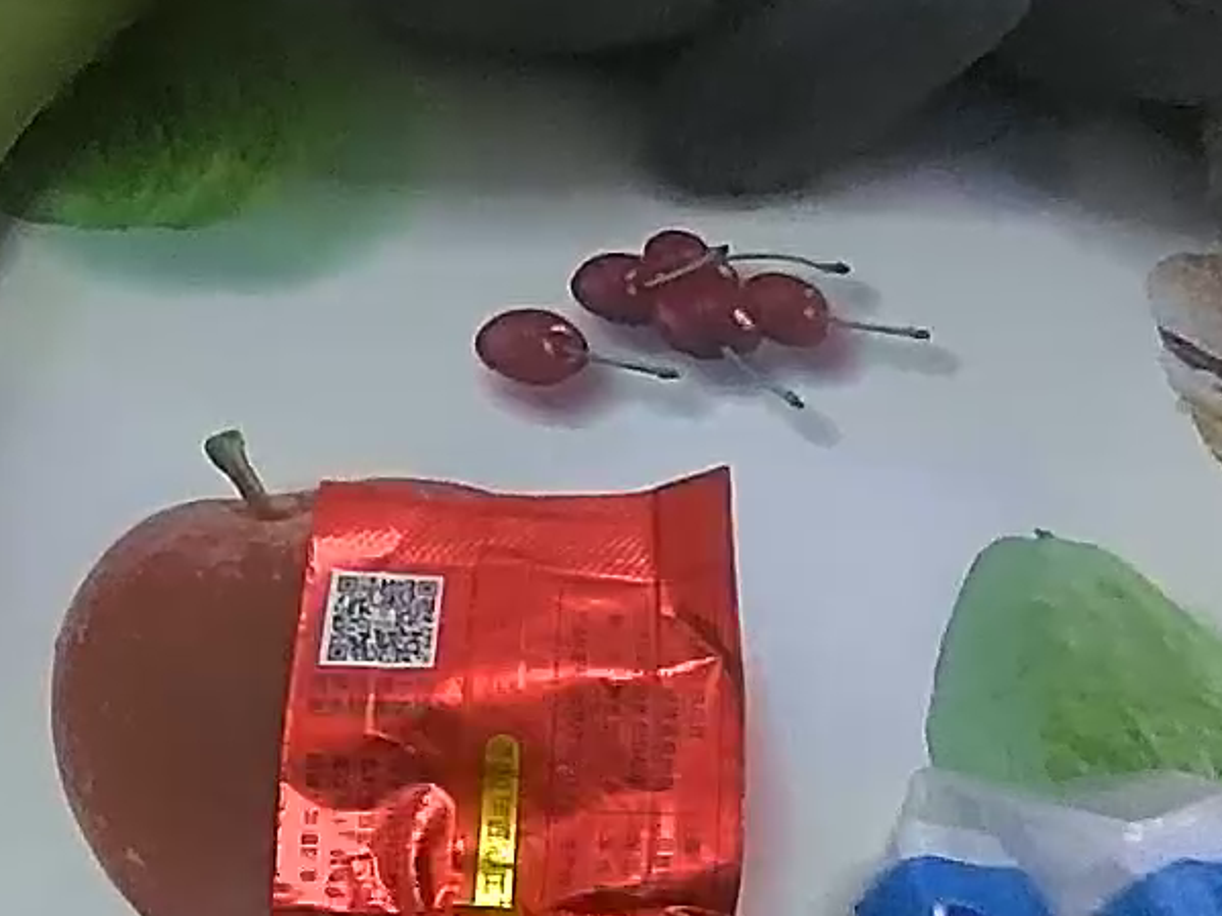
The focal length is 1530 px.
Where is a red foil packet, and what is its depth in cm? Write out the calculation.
Location: (515, 727)
Edges: (273, 898), (738, 880)
Span in pixels = √((738 - 273)² + (898 - 880)²) = 465 px
Actual span ≈ 5.2 cm
Distance = focal length × actual span / span in pixels = 1530 × 5.2 / 465 = 17.1 cm
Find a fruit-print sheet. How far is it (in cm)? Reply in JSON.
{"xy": [209, 211], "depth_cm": 26.4}
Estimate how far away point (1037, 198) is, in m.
0.322
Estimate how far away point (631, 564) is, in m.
0.189
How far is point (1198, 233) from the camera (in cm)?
33.0
